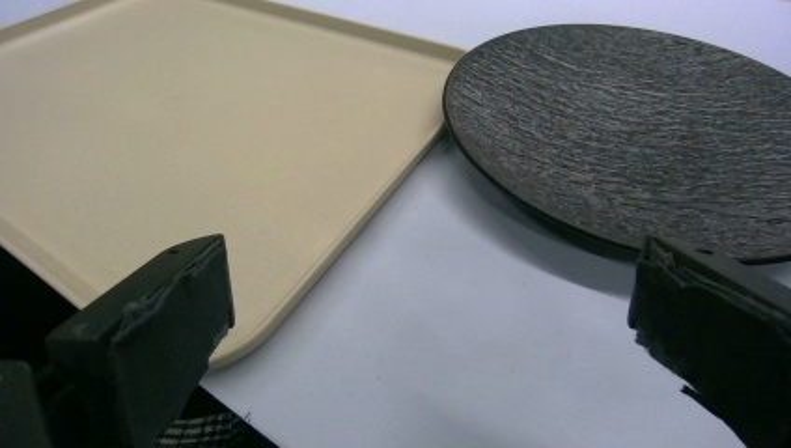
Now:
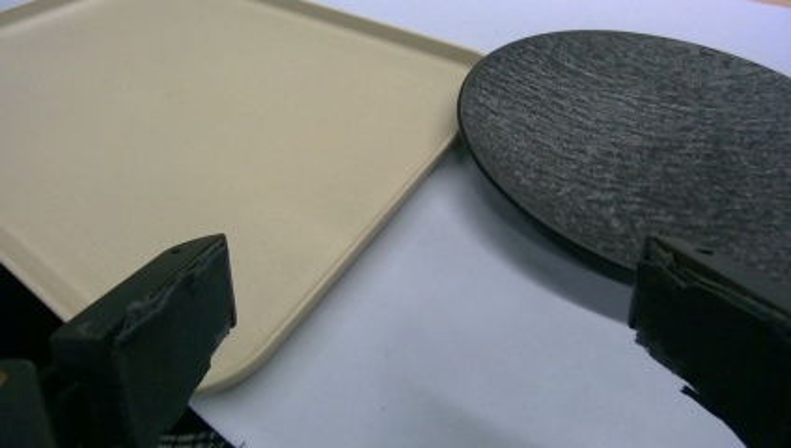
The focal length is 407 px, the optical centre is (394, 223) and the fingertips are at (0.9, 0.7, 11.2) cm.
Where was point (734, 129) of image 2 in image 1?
[707, 112]
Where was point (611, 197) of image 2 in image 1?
[590, 178]
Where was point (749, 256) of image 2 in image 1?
[719, 226]
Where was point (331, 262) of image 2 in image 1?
[326, 247]
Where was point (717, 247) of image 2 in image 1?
[690, 219]
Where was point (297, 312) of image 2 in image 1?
[295, 292]
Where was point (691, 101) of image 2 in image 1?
[666, 87]
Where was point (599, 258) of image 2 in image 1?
[577, 231]
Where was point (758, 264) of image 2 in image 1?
[727, 231]
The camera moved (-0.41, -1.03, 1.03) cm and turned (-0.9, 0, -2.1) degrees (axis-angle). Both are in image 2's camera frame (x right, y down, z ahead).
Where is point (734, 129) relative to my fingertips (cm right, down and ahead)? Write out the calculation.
Same point in image 1: (707, 112)
Lens distortion: small
Without the rotation = (707, 112) rotated by (0.9, 0, 2.1) degrees = (712, 117)
Disparity in x = 712 − 734 = -22 px
Pixels from centre = 712 − 394 = 318 px
Depth = (focal length × move right − pixels from centre × move ahead) ÷ disparity = (407 × (-0.41) − 318 × 1.03) ÷ (-22) = (-166.87 − 327.54) ÷ (-22) = -494.41 ÷ (-22) = 22.5 cm
Right of the camera ≈ 19.0 cm
Down from the camera ≈ -5.2 cm
From the fingertips = (right, down, depth) − fingertips = (19.0, -5.2, 22.5) − (0.9, 0.7, 11.2) = (18.1, -5.9, 11.3) cm
Is that point where the fingertips would close? no
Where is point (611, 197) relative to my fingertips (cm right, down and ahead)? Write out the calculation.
Same point in image 1: (590, 178)
Lens distortion: small
Without the rotation = (590, 178) rotated by (0.9, 0, 2.1) degrees = (592, 179)
Disparity in x = 592 − 611 = -19 px
Pixels from centre = 592 − 394 = 198 px
Depth = (focal length × move right − pixels from centre × move ahead) ÷ disparity = (407 × (-0.41) − 198 × 1.03) ÷ (-19) = (-166.87 − 203.94) ÷ (-19) = -370.81 ÷ (-19) = 19.5 cm
Right of the camera = (x − centre x) × depth ÷ focal length = (611 − 394) × 19.5 ÷ 407 = 10.4 cm
Down from the camera = (y − centre y) × depth ÷ focal length = (197 − 223) × 19.5 ÷ 407 = -1.2 cm
From the fingertips = (right, down, depth) − fingertips = (10.4, -1.2, 19.5) − (0.9, 0.7, 11.2) = (9.5, -1.9, 8.3) cm
Is that point where the fingertips would close? no
